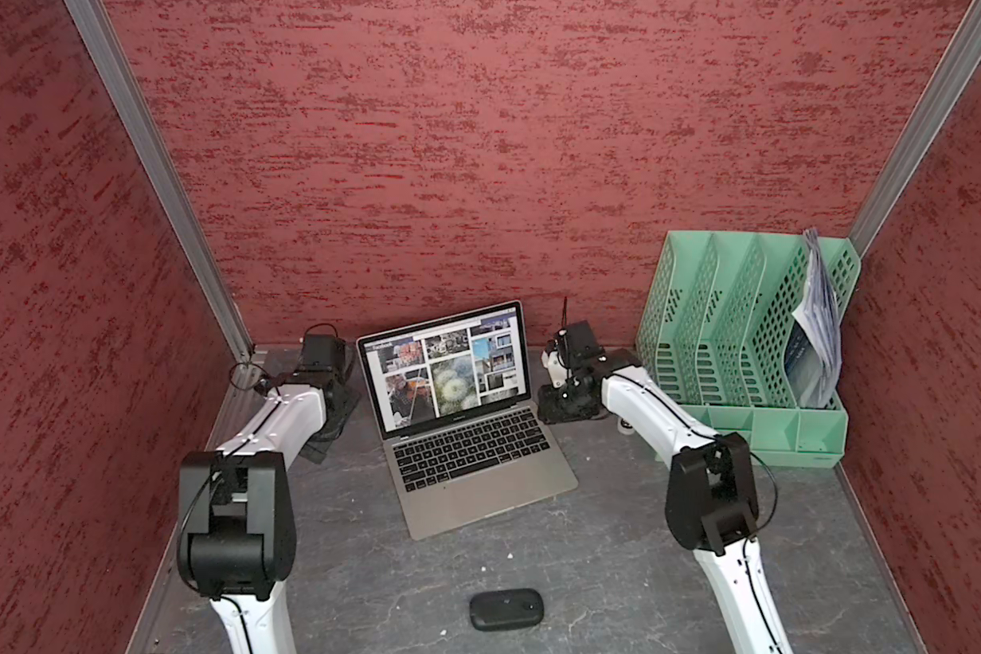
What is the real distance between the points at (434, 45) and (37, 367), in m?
0.668
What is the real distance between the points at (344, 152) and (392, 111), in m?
0.108
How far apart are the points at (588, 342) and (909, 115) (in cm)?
60.4
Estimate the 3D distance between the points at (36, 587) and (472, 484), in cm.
61.6
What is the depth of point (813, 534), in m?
0.969
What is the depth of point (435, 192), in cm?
98.8
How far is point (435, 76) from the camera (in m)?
0.840
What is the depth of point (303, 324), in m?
1.216
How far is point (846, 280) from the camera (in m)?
1.037
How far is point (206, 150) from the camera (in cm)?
93.5
